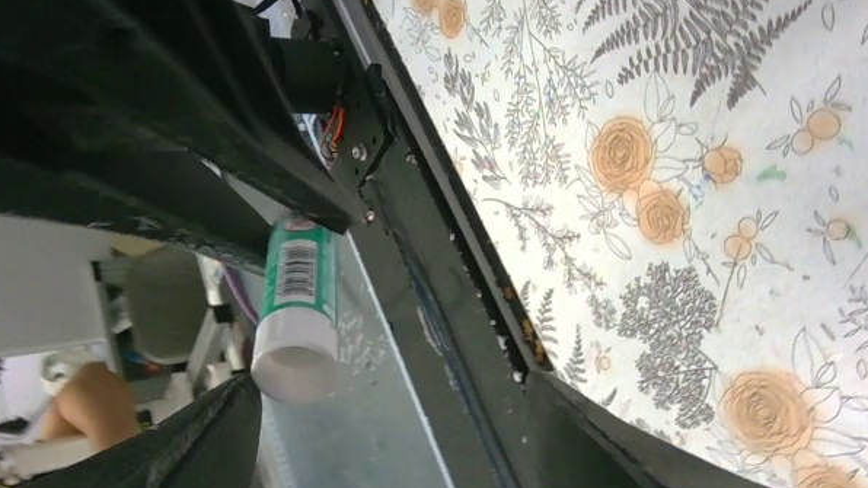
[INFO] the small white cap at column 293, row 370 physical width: 1.8 cm
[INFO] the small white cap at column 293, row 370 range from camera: 14.0 cm
